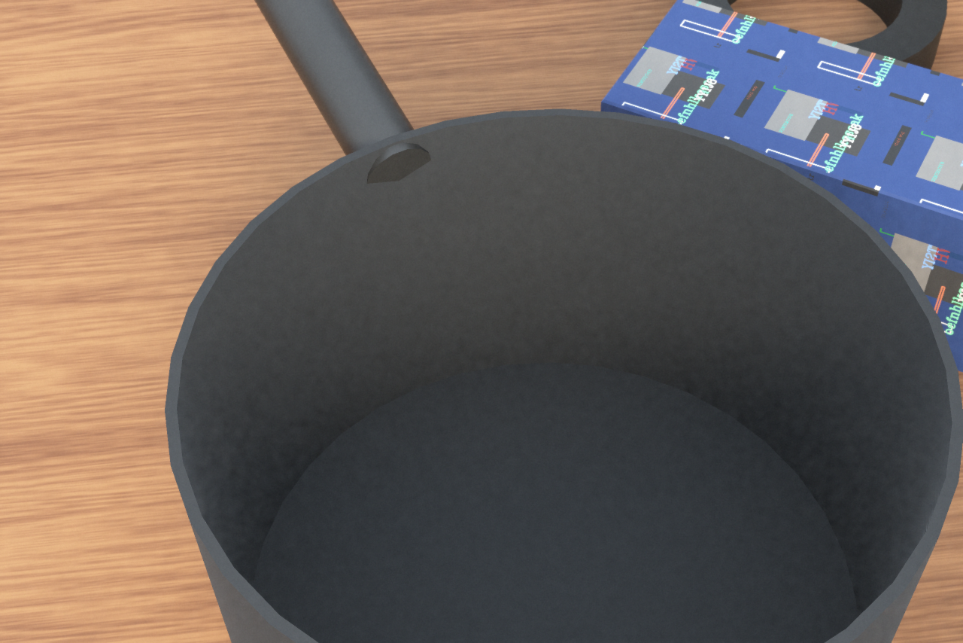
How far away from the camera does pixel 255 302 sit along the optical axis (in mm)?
417

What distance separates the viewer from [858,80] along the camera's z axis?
0.514 metres

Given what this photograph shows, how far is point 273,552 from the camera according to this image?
1.521ft

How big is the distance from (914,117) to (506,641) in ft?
0.744

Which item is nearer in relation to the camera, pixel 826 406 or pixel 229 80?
pixel 826 406

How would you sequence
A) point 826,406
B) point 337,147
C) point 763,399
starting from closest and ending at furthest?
point 826,406 → point 763,399 → point 337,147

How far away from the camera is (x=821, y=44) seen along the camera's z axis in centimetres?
52.8

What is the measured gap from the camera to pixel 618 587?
453 millimetres

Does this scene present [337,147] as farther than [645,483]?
Yes

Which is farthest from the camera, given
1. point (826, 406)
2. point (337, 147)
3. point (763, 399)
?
point (337, 147)

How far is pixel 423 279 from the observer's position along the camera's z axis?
18.56 inches

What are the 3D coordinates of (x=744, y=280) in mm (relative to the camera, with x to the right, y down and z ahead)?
(82, -13, 453)

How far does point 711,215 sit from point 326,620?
0.172m

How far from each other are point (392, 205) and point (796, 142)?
5.72 inches

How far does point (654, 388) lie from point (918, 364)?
0.438 ft

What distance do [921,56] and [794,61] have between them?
0.107 meters

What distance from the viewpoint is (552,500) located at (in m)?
0.475

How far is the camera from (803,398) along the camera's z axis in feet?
1.507

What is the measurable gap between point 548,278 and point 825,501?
0.379 feet

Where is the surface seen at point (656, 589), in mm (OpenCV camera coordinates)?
(55, 83, 452)

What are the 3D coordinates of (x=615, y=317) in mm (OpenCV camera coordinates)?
(46, -1, 493)

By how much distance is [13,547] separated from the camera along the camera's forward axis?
1.546 feet
